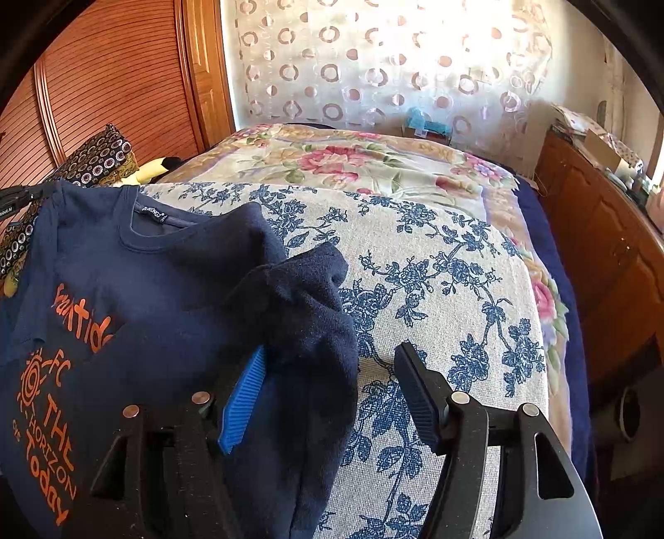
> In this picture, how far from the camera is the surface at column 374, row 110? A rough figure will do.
approximately 151 cm
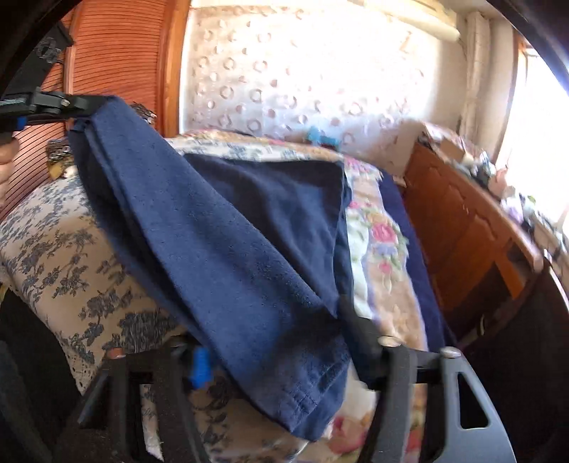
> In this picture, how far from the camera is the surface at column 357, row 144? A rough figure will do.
approximately 178 cm
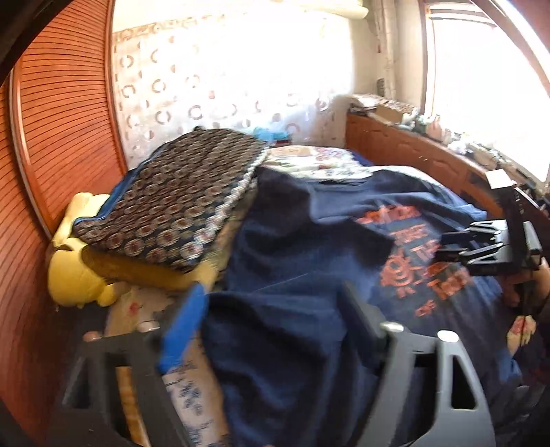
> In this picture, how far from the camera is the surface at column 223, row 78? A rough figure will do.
approximately 155 cm
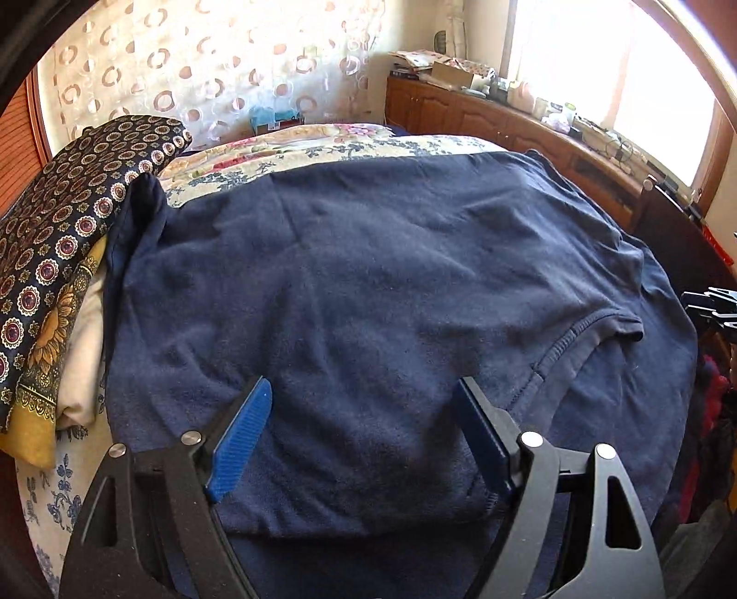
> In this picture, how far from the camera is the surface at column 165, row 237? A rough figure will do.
approximately 16 cm
